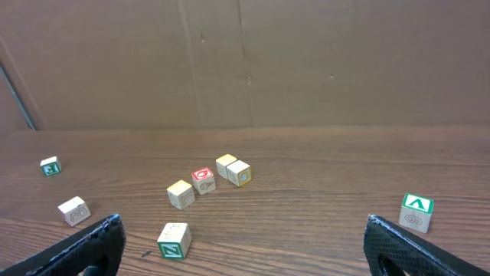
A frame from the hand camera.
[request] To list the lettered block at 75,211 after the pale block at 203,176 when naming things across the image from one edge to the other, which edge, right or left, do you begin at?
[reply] Right.
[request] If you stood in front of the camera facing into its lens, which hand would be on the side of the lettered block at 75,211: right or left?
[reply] Right.
